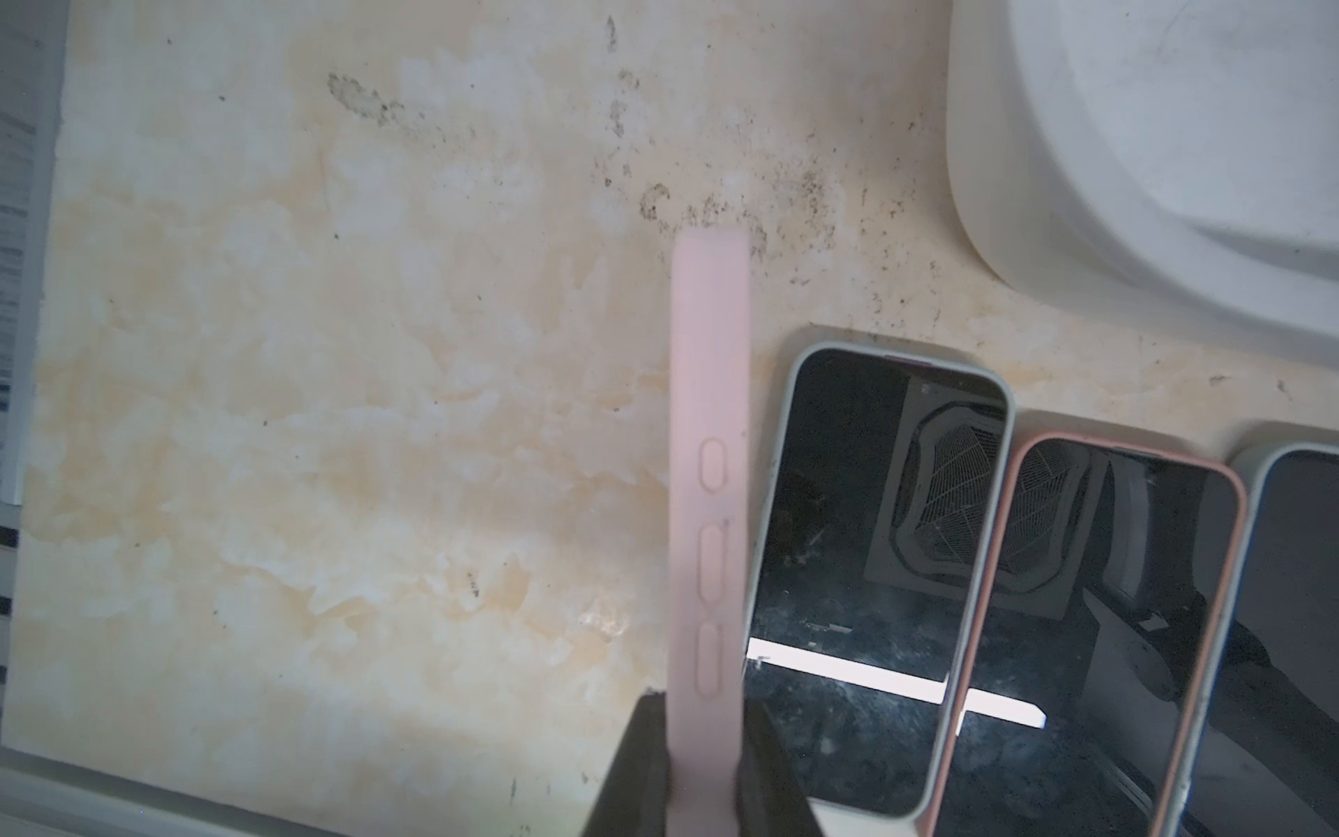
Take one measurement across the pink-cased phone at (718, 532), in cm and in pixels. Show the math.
True span ≈ 1.1 cm
Edges: (669, 532), (746, 533)
Span in the image = √((746 - 669)² + (533 - 532)²) = 77 px
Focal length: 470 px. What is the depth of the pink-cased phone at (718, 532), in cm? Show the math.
Distance = focal length · true span / span in the image = 470 · 1.1 / 77 = 6.7 cm
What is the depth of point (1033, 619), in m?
0.156
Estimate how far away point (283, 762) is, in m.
0.179
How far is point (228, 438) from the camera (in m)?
0.175
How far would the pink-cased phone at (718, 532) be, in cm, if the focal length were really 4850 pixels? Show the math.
Distance = focal length · true span / span in the image = 4850 · 1.1 / 77 = 69.3 cm
